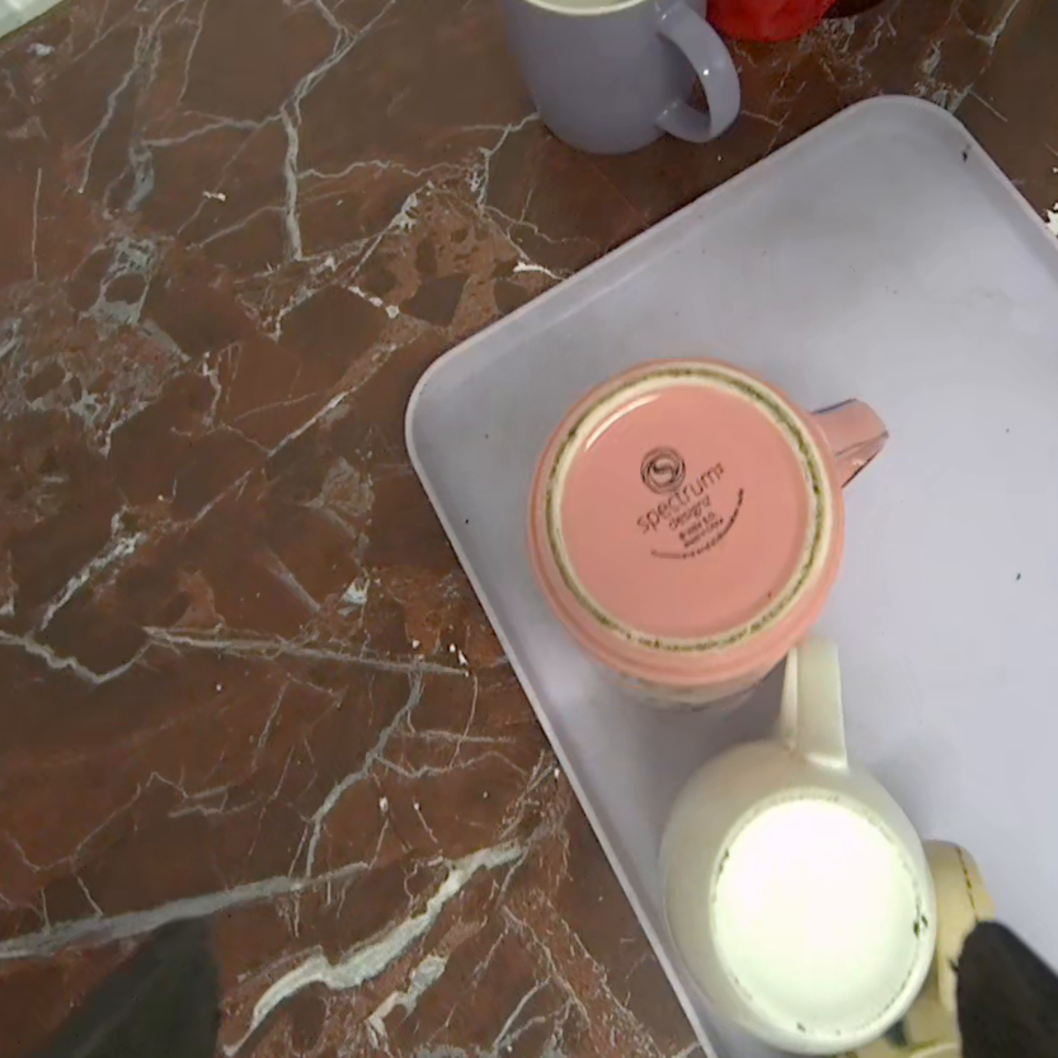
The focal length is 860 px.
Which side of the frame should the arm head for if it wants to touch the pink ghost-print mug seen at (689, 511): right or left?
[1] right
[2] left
[1] right
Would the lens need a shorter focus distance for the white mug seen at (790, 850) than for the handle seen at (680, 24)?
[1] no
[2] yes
[2] yes
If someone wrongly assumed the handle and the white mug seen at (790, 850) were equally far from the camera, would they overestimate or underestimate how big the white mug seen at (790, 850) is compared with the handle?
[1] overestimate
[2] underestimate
[1] overestimate
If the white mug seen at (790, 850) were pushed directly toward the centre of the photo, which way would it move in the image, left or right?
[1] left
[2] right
[1] left
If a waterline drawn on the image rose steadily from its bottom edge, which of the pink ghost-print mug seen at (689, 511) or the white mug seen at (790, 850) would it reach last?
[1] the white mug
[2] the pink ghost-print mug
[2] the pink ghost-print mug
